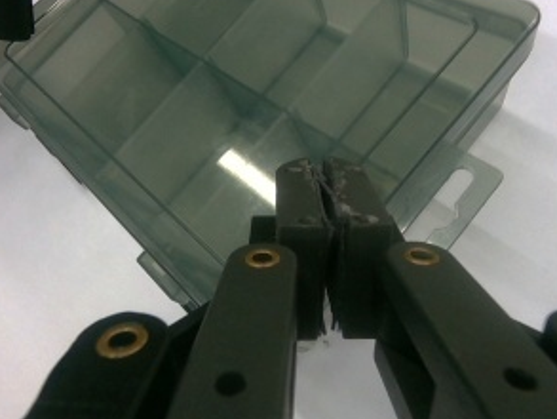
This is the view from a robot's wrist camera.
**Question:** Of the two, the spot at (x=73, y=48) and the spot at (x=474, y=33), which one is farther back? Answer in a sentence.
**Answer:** My answer is the spot at (x=73, y=48).

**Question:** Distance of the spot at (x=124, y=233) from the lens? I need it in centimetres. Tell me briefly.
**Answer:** About 20.2 cm from the camera.

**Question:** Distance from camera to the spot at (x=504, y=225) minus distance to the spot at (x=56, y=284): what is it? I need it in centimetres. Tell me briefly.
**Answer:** Just about -5.6 cm.

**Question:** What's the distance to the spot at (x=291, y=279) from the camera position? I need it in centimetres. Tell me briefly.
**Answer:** Looks like 7.0 cm.

